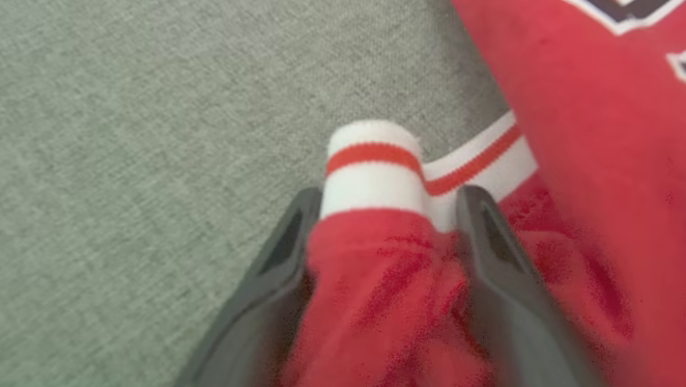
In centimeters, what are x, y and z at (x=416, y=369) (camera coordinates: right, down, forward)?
(1.2, 2.9, 8.2)

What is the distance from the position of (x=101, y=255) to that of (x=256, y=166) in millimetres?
34

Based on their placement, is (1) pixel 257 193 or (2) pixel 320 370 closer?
(2) pixel 320 370

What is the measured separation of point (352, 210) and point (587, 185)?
0.133 feet

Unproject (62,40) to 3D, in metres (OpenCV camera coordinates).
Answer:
(-0.069, -0.038, 0.127)

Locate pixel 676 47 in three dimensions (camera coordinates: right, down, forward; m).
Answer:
(0.065, -0.029, 0.091)

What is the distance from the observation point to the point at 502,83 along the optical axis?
10.2 centimetres

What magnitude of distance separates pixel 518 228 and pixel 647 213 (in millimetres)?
24

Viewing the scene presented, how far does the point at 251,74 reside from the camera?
0.392 feet

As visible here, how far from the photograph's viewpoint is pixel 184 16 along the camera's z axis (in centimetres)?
13.0

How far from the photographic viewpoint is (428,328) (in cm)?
8.0

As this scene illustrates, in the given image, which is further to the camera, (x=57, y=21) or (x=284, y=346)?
(x=57, y=21)

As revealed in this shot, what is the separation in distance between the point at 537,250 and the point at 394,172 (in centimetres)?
3.2

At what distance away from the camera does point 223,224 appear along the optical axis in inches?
3.99

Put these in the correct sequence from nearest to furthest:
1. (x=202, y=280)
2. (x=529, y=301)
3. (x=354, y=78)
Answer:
(x=529, y=301) < (x=202, y=280) < (x=354, y=78)

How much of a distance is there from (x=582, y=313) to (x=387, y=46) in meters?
0.077

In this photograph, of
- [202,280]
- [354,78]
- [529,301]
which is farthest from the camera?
[354,78]

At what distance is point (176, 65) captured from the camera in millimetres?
121

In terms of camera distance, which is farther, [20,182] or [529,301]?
[20,182]

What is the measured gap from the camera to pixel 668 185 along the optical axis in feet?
0.255

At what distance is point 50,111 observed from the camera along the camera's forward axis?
0.381 feet

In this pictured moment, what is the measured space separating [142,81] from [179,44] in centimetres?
1.4

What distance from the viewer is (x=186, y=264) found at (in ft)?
0.320
